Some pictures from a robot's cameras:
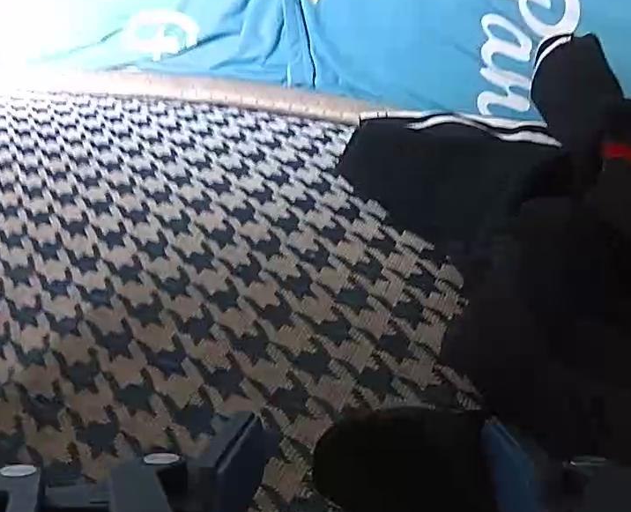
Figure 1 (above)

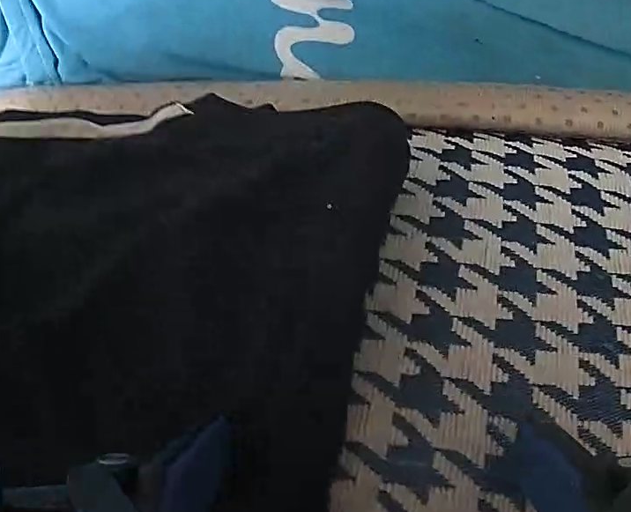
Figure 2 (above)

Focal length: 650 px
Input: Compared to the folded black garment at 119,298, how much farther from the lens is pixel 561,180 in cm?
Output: The gap is 4.8 cm.
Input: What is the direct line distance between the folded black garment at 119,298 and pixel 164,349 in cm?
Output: Best guess: 2.1 cm.
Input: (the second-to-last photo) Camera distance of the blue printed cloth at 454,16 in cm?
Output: Around 44.7 cm.
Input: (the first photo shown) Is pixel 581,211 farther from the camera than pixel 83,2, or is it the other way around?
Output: Pixel 83,2 is the farther one.
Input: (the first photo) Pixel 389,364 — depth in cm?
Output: The camera is 24.4 cm from pixel 389,364.
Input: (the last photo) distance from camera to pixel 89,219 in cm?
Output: Approximately 20.1 cm.
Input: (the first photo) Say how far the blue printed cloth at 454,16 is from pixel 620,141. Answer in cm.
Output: Looks like 20.7 cm.
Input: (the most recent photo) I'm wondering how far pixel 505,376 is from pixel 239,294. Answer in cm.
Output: Straight line: 7.5 cm.
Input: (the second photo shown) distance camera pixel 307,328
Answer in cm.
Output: Somewhere near 17.0 cm.
